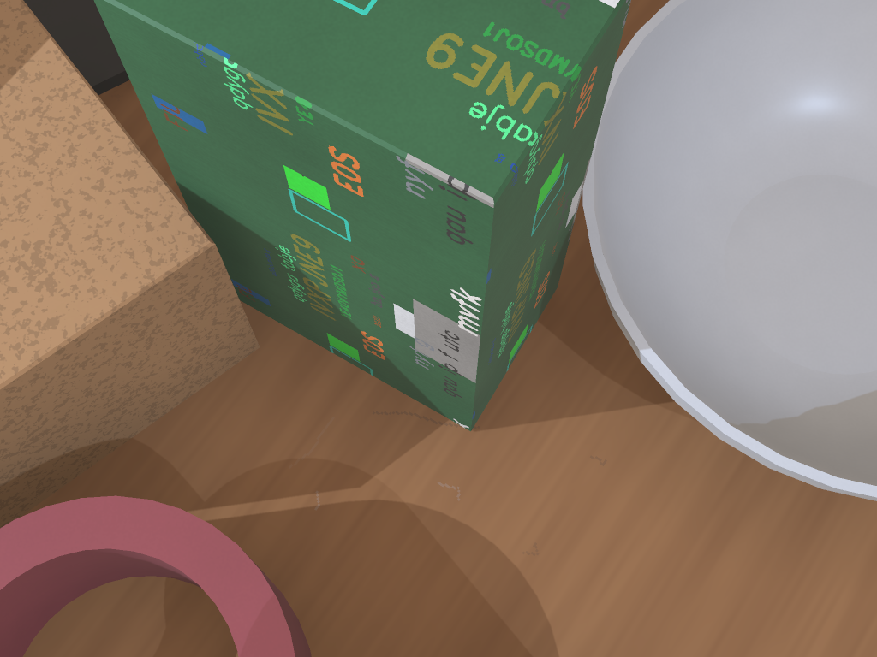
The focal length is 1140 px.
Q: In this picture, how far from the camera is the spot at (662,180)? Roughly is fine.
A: 374 mm
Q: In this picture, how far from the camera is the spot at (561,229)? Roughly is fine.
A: 314 mm
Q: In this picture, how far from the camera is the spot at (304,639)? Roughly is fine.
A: 331 mm
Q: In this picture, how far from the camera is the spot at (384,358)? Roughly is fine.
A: 341 mm
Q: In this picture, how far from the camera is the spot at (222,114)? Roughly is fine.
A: 246 mm
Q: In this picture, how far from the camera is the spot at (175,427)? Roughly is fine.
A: 361 mm
